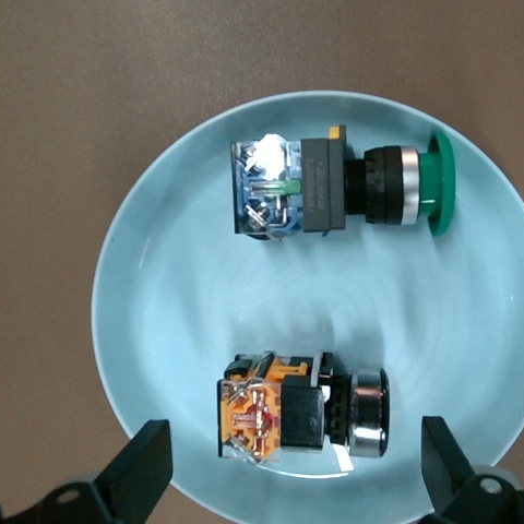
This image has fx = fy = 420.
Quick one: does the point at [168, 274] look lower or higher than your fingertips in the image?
higher

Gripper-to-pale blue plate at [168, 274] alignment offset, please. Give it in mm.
left 58 millimeters, up 57 millimeters

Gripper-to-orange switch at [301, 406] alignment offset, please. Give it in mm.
right 1 millimeter, up 8 millimeters

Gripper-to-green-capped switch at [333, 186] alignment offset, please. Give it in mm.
right 13 millimeters, up 92 millimeters

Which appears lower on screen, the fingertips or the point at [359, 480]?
the point at [359, 480]

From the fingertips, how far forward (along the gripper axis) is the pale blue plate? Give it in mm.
24 millimeters

